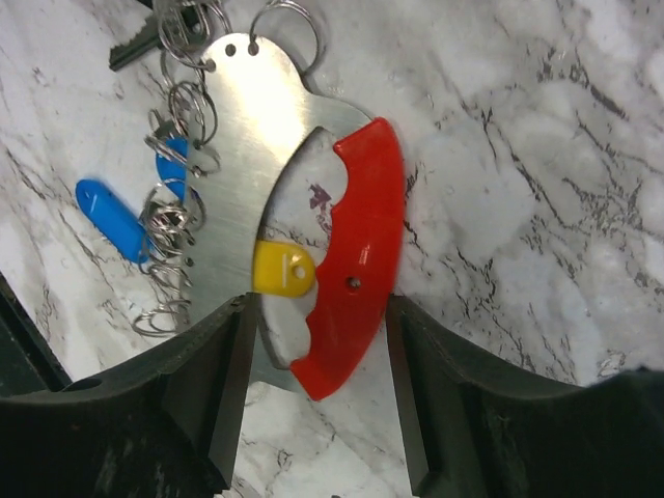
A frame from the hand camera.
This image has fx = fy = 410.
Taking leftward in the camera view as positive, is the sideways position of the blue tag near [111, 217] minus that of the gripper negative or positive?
positive

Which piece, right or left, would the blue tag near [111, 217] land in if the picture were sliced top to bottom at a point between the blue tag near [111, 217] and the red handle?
left

